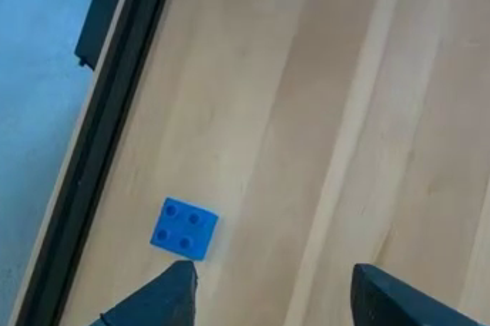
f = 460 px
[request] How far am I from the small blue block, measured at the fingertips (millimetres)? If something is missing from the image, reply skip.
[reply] 188 millimetres
